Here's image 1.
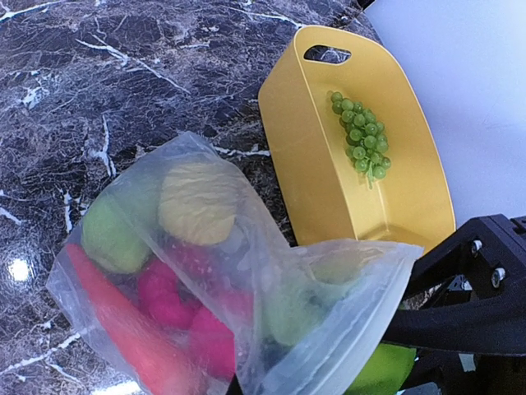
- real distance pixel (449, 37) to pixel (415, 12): 4 inches
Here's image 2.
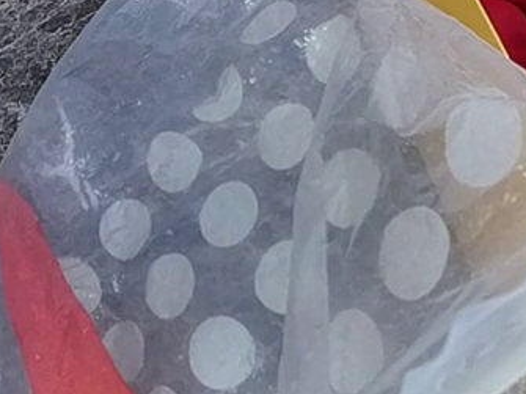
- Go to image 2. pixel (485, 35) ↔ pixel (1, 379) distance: 10 inches
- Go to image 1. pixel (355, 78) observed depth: 15 inches
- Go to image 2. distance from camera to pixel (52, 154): 10 inches
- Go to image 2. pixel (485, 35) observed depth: 8 inches
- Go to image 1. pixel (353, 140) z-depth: 15 inches
